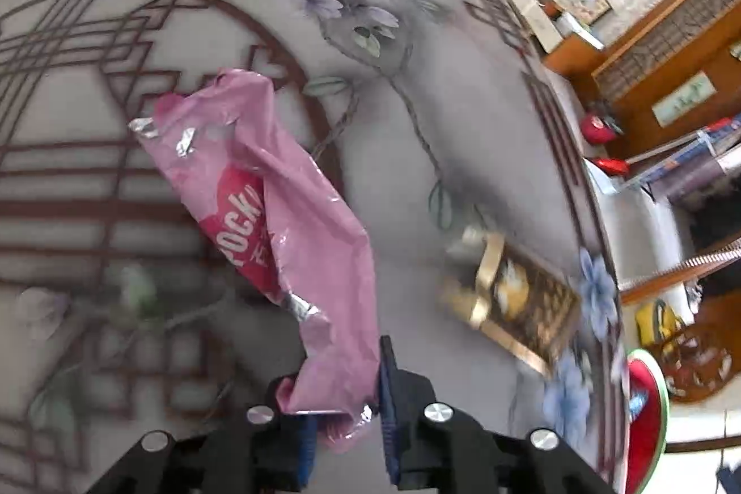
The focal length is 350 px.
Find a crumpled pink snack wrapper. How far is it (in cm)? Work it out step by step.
Location: (286, 222)
Edges: (242, 274), (354, 215)
Apparent span = √((354 - 242)² + (274 - 215)²) = 127 px
Actual span ≈ 4.2 cm
Distance = focal length · actual span / apparent span = 350 · 4.2 / 127 = 11.6 cm
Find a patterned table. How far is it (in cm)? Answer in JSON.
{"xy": [70, 222], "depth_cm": 12.3}
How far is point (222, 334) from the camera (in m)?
0.133
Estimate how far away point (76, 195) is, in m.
0.126
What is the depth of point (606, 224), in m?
1.517
